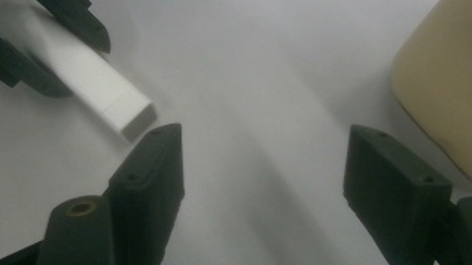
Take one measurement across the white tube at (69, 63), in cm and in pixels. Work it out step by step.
Real span ≈ 1.8 cm
Edges: (59, 76), (86, 44)
Span in the image = √((86 - 59)² + (76 - 44)²) = 42 px
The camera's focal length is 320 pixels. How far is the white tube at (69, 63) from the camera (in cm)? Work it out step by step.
Distance = focal length × real span / span in the image = 320 × 1.8 / 42 = 13.7 cm
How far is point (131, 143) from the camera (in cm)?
15.2
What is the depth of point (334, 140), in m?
0.157
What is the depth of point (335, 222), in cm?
14.2
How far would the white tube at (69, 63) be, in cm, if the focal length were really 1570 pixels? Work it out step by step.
Distance = focal length × real span / span in the image = 1570 × 1.8 / 42 = 67.3 cm
